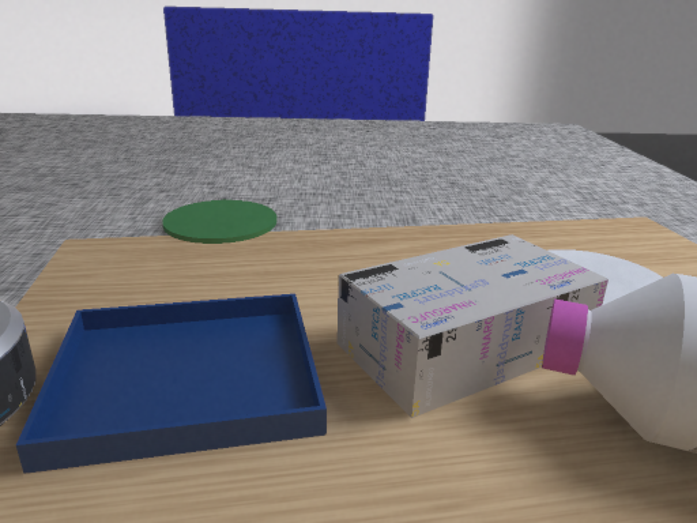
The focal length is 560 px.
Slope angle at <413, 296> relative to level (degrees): 0
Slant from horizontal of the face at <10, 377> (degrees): 90
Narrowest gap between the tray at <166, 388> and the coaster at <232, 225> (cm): 11.0
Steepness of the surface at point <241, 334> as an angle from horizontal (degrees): 0
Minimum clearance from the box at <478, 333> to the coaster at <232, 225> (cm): 15.2
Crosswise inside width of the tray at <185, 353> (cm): 9.4
